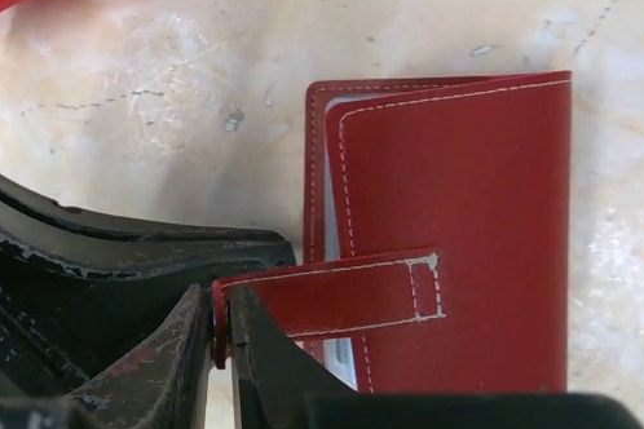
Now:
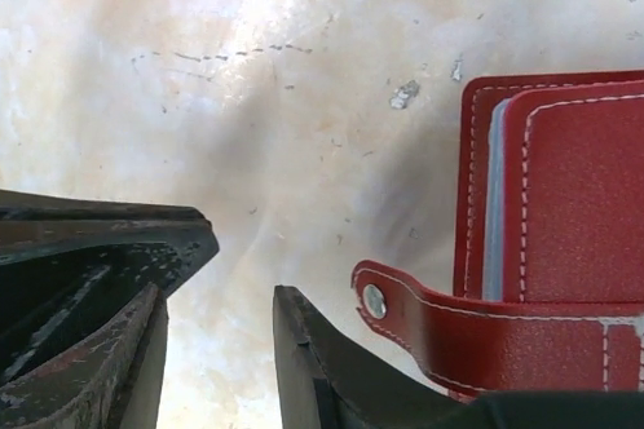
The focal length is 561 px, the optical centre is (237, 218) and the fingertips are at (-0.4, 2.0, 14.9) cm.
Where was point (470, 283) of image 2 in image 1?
[315, 248]
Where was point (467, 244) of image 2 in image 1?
[312, 218]
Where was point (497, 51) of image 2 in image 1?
[292, 82]
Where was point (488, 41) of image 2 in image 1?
[285, 76]
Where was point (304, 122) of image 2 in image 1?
[163, 149]
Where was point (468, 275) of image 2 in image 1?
[314, 242]
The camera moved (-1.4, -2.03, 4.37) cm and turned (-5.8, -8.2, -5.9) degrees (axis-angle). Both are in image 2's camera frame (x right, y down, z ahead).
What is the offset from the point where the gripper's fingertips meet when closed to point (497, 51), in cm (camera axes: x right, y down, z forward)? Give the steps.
Same point in image 1: (292, 82)
Lens distortion: small
Corrected for the turn = (292, 82) rotated by (5.8, 8.2, 5.9) degrees = (395, 27)
Parallax in x = 395 - 497 = -102 px
Pixels from centre = 395 - 237 = 158 px
Depth = (focal length · move right - pixels from centre · move ahead) / parallax = (561 · (-1.4) - 158 · 4.37) / (-102) = (-785.4 - 690.46) / (-102) = -1475.86 / (-102) = 14.5 cm
Right of the camera = (x - centre x) · depth / focal length = (497 - 237) · 14.5 / 561 = 6.7 cm
Down from the camera = (y - centre y) · depth / focal length = (51 - 218) · 14.5 / 561 = -4.3 cm
From the fingertips = (right, down, depth) - fingertips = (6.7, -4.3, 14.5) - (-0.4, 2.0, 14.9) = (7.1, -6.3, -0.4) cm
If I closed now, would that point be between the fingertips? no
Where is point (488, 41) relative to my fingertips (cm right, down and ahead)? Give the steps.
Same point in image 1: (285, 76)
Lens distortion: small
Corrected for the turn = (285, 76) rotated by (5.8, 8.2, 5.9) degrees = (389, 20)
Parallax in x = 389 - 488 = -99 px
Pixels from centre = 389 - 237 = 152 px
Depth = (focal length · move right - pixels from centre · move ahead) / parallax = (561 · (-1.4) - 152 · 4.37) / (-99) = (-785.4 - 664.24) / (-99) = -1449.64 / (-99) = 14.6 cm
Right of the camera = (x - centre x) · depth / focal length = (488 - 237) · 14.6 / 561 = 6.5 cm
Down from the camera = (y - centre y) · depth / focal length = (41 - 218) · 14.6 / 561 = -4.6 cm
From the fingertips = (right, down, depth) - fingertips = (6.5, -4.6, 14.6) - (-0.4, 2.0, 14.9) = (6.9, -6.6, -0.3) cm
If I closed now, would that point be between the fingertips? no
